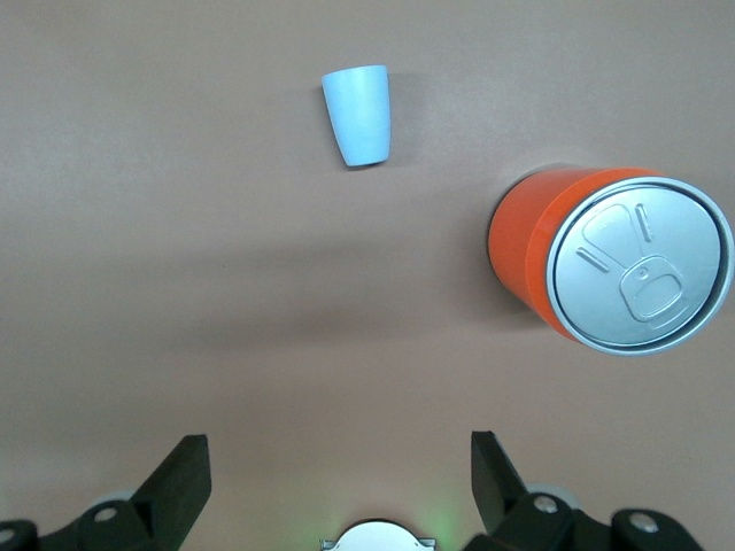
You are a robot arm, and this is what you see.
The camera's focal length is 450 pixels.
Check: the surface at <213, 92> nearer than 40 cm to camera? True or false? False.
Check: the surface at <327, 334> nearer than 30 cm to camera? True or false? False.
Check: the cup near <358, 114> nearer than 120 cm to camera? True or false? True.
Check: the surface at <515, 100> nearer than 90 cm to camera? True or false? True.
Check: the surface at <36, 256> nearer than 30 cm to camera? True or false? False.
